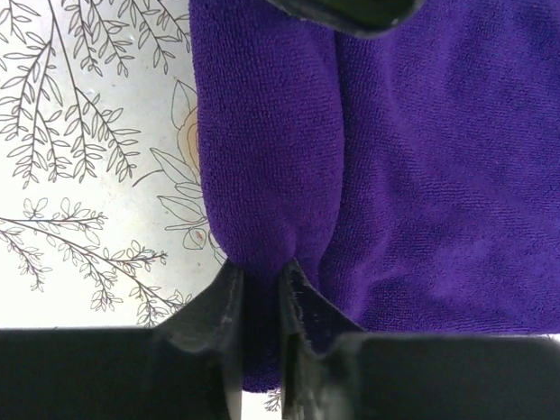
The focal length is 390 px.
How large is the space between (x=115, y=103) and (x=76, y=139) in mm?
18

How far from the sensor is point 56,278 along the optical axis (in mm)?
139

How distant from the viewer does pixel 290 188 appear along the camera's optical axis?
0.122 m

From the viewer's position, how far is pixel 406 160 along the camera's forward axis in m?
0.152

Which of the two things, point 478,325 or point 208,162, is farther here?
point 478,325

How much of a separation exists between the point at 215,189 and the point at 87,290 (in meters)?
0.069

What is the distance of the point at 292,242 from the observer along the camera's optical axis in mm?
127

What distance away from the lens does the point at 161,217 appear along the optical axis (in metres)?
0.143

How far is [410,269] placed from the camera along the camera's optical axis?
16.9 cm

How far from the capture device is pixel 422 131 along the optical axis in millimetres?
153

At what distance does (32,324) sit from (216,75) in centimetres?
11.4

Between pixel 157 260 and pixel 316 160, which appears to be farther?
pixel 157 260

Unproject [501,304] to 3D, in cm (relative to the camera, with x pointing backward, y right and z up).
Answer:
(-19.1, 10.7, -4.5)

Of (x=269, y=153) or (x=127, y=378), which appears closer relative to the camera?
(x=127, y=378)

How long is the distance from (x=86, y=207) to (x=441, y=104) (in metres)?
0.137

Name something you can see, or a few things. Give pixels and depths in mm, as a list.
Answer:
- roll [268,176]: 119 mm

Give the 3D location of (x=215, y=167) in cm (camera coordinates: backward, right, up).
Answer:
(-11.8, -1.9, 1.3)

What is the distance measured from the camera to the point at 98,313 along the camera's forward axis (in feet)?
0.482
